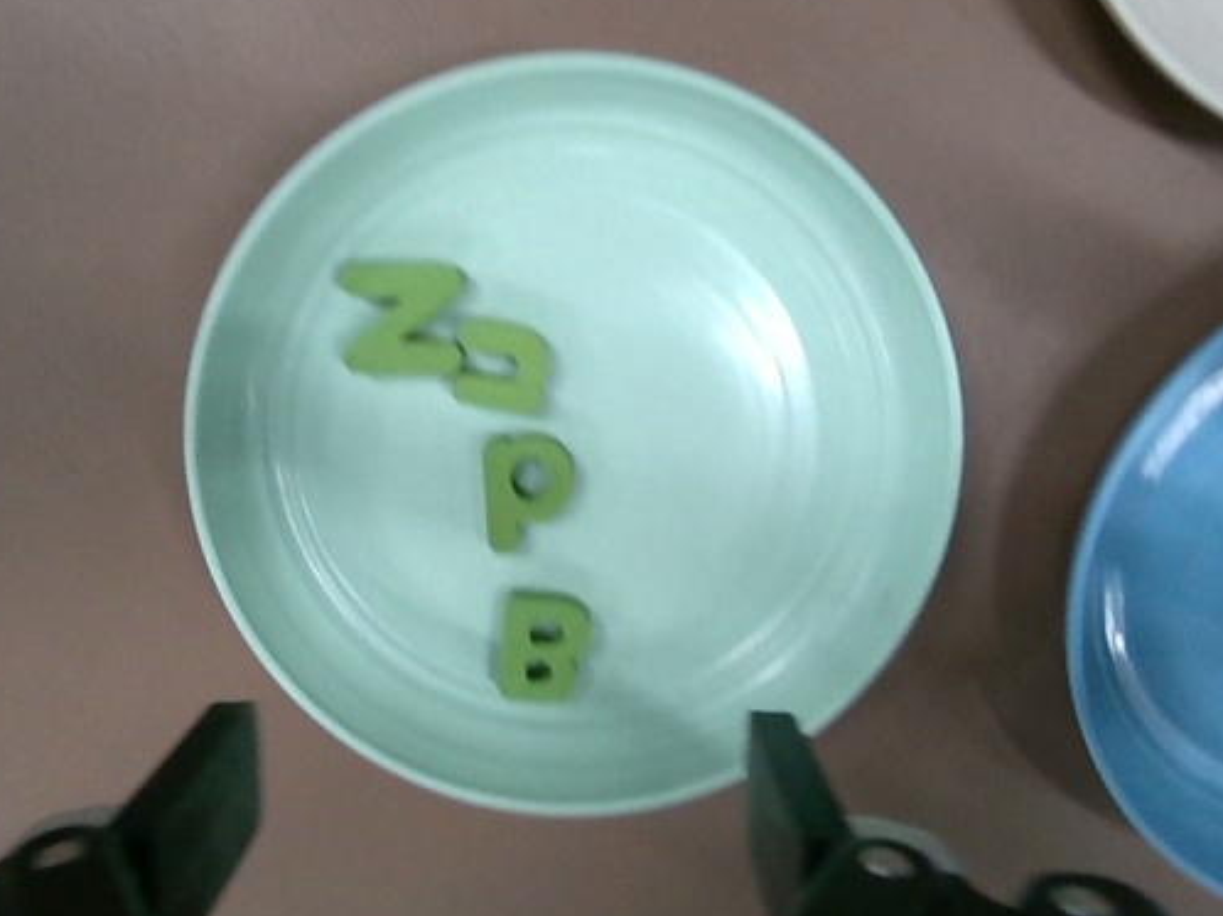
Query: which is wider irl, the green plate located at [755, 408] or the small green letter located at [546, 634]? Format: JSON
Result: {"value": "green plate"}
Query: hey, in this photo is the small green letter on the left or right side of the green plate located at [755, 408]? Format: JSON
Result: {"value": "left"}
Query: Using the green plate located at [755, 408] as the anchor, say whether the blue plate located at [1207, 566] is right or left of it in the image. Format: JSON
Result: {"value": "right"}
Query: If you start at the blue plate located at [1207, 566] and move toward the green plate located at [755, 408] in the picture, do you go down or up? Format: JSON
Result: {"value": "up"}
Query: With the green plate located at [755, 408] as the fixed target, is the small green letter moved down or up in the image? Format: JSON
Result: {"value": "up"}
